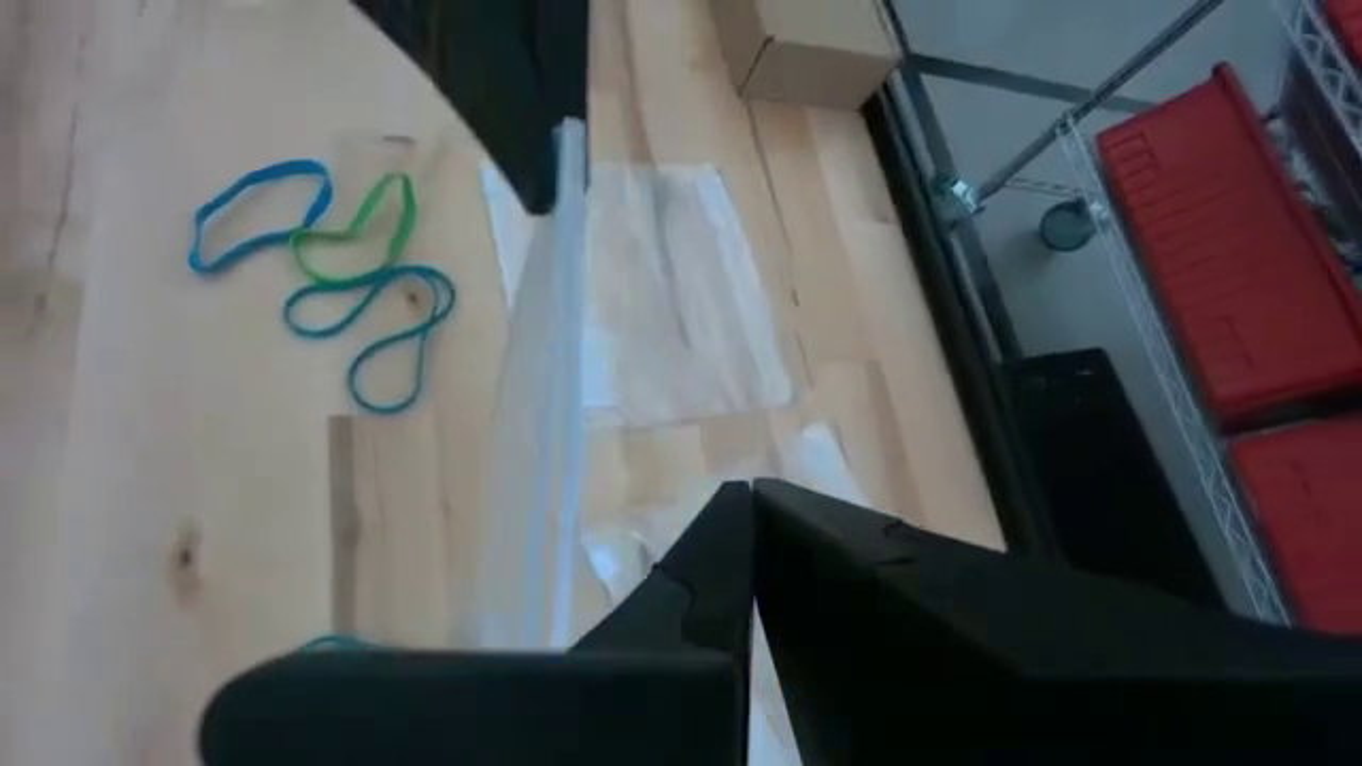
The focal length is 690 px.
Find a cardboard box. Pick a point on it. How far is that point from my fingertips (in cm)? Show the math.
Where the fingertips would meet: pixel (751, 504), depth: about 10.9 cm
Cardboard box: pixel (811, 52), depth: about 44.7 cm
Forward = object depth - fingertip depth = 44.7 - 10.9 = 33.8 cm
Right of the fingertips: about 7.3 cm
Down from the fingertips: about -23.7 cm
Total distance = sqrt(forward^2 + right^2 + down^2) = sqrt(33.8^2 + 7.3^2 + (-23.7)^2) = 41.9 cm
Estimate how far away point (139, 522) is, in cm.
26.3
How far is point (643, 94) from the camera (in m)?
0.44
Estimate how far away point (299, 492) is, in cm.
28.6
